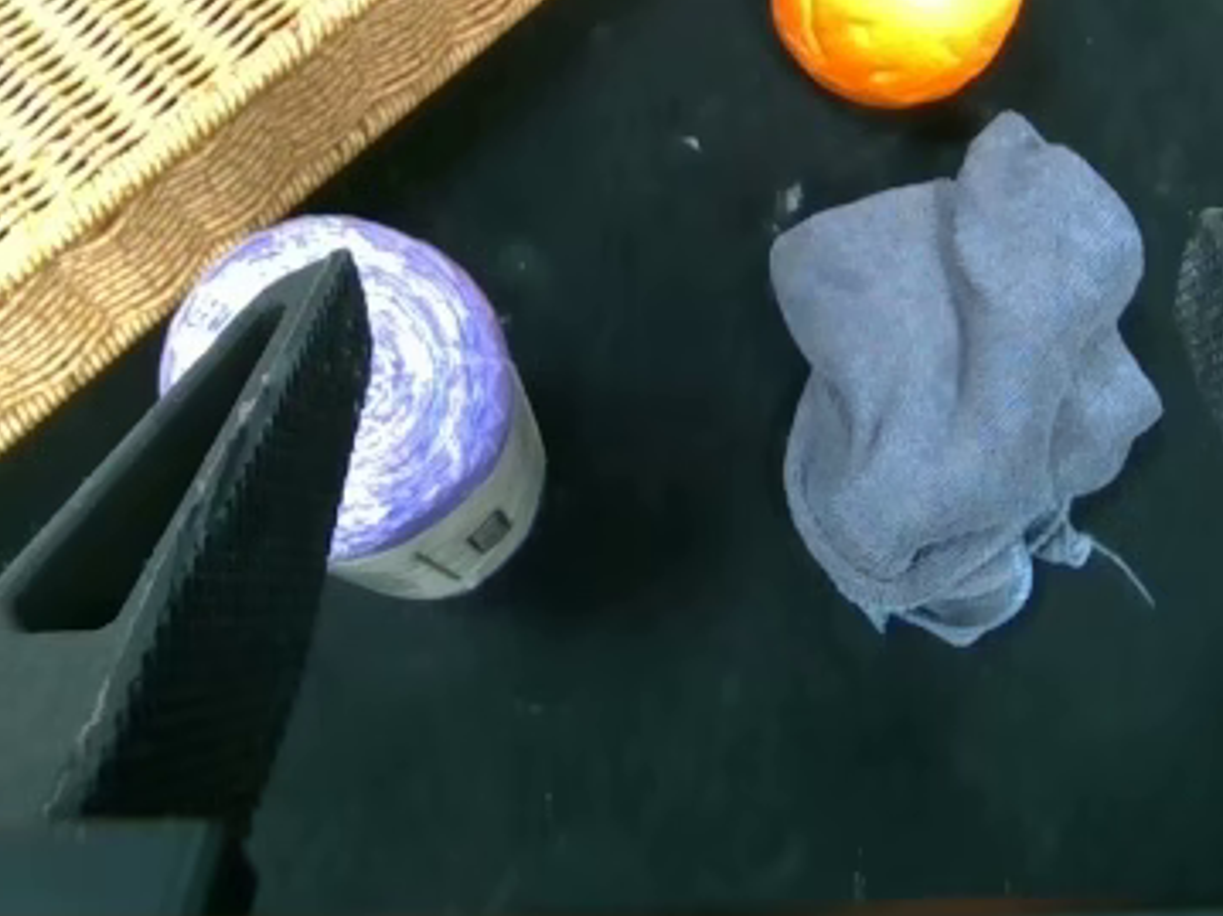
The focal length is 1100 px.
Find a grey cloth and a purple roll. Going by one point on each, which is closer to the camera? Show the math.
Grey cloth: pixel (958, 280), depth ≈ 27.5 cm
Purple roll: pixel (437, 515), depth ≈ 19.4 cm
Comparison: 19.4 < 27.5
Closer to the camera: purple roll
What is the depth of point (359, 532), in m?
0.187
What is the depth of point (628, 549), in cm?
29.5
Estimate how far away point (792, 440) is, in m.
0.291
